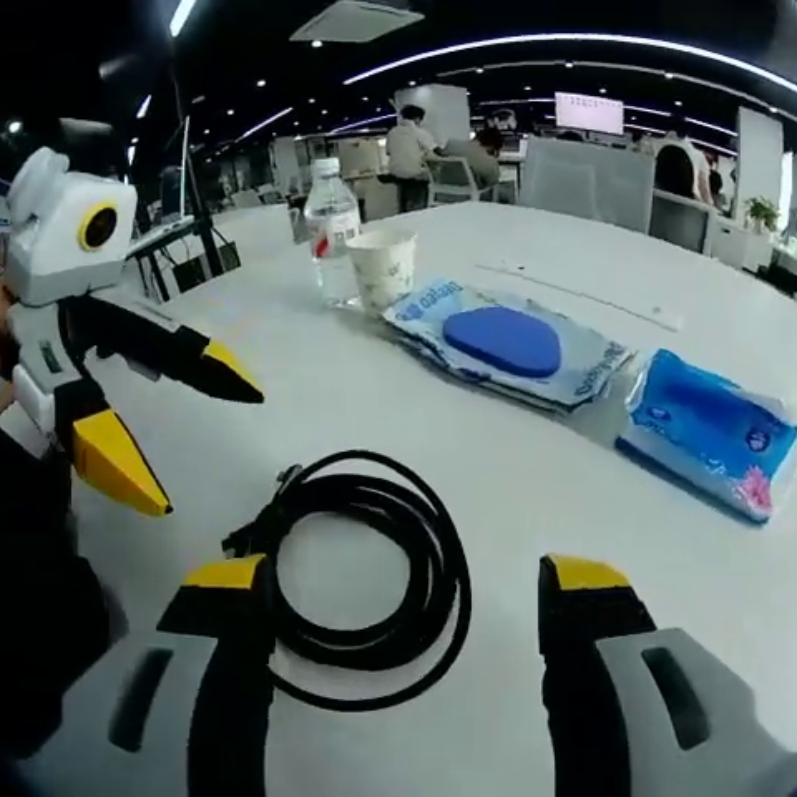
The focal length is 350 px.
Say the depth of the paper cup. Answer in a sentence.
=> The paper cup lies at roughly 31.4 cm from the camera.
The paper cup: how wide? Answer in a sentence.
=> For the paper cup, the width is 5.9 cm.
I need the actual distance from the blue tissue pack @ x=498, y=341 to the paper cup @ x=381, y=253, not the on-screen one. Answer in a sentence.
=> The paper cup @ x=381, y=253 lies at a distance from the blue tissue pack @ x=498, y=341 of about 13.9 cm.
